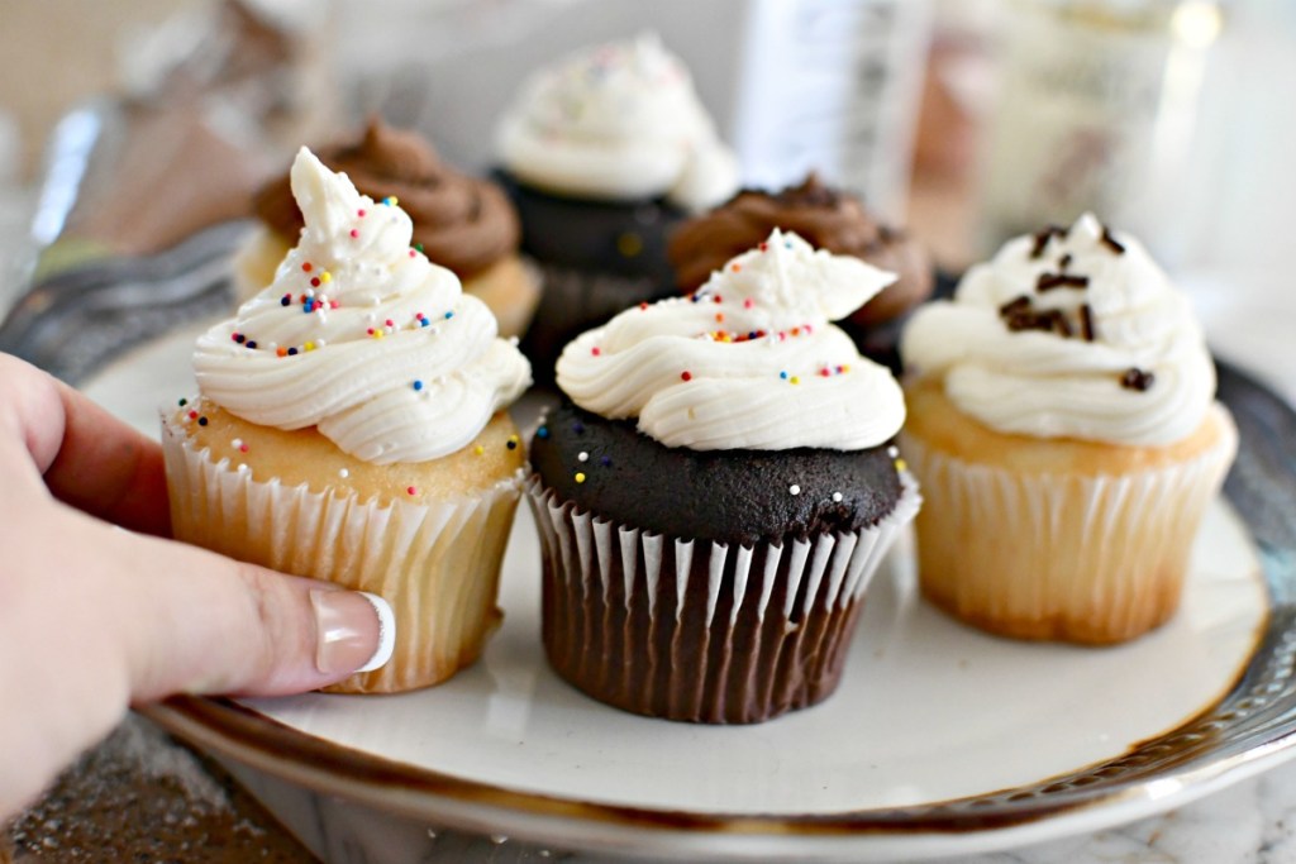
Q: how wide would u say the vanilla cupcake @ <361, 429> is
a: 10.4 cm b: 6.6 cm c: 4.2 cm d: 2.7 cm
A: b
Q: From the image, estimate how long the vanilla cupcake @ <361, 429> really is.
a: 9.8 cm b: 4.9 cm
A: a
Q: Check the length of the swirled frosting @ <744, 359>.
a: 4.0 cm b: 14.3 cm c: 6.1 cm d: 9.3 cm
A: c
Q: Could you work out the distance between the vanilla cupcake @ <361, 429> and the brown paper cupcake liner @ <701, 614>?
a: 7.0 cm b: 3.6 cm
A: a
Q: Tell me the distance from the camera to the vanilla cupcake @ <361, 429>.
a: 21.1 cm b: 36.5 cm c: 62.9 cm
A: b
Q: Where along the depth axis is the swirled frosting @ <744, 359>, counting from the camera?
a: 66.0 cm b: 21.2 cm c: 12.0 cm d: 37.4 cm
A: d
Q: Next, the distance between the chocolate cupcake @ <718, 491> and the swirled frosting @ <744, 359>.
A: 2.5 cm
